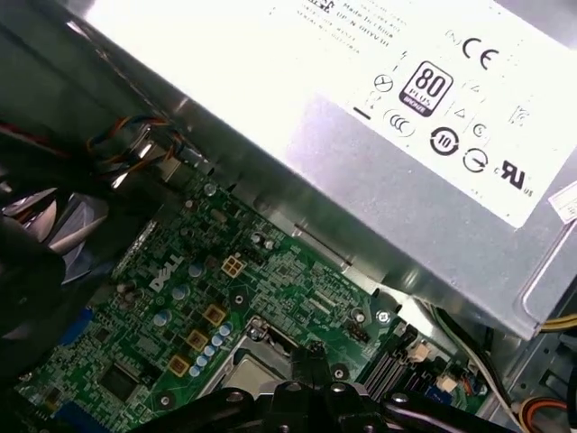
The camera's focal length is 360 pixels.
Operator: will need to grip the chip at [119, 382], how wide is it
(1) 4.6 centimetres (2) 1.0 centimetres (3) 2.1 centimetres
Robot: 3
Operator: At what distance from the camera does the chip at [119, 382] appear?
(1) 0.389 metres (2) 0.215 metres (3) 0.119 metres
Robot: 2
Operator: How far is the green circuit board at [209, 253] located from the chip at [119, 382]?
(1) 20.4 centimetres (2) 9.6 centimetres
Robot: 2
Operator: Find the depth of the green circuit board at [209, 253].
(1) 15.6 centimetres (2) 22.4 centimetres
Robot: 2
